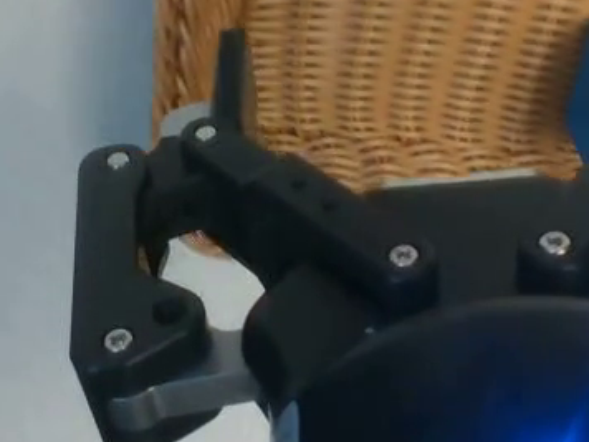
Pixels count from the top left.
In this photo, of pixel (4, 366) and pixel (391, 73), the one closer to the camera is pixel (391, 73).
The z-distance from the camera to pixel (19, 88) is 0.43 metres.
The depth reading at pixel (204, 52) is 0.37 metres.
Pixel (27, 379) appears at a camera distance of 0.54 metres.
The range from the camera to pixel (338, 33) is 0.40 metres.
